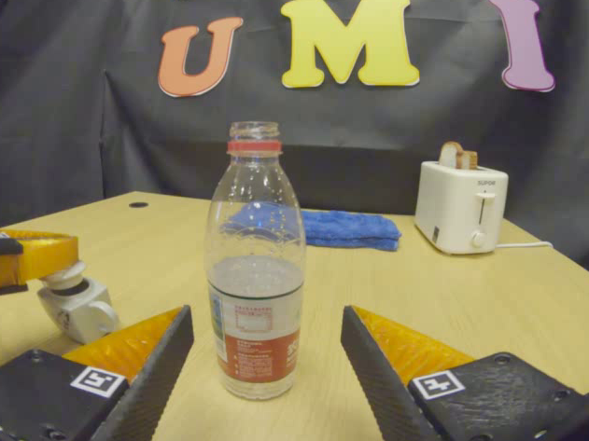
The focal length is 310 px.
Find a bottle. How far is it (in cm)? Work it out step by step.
Position in the image: (256, 226)
Edges: (205, 260), (303, 260)
Size in pixels = 303 - 205 = 98 px
Physical size: about 5.5 cm
Depth = focal length * physical size / size in pixels = 310 * 5.5 / 98 = 17.4 cm
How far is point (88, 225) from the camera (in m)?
0.63
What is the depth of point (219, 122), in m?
0.88
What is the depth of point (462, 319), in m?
0.27
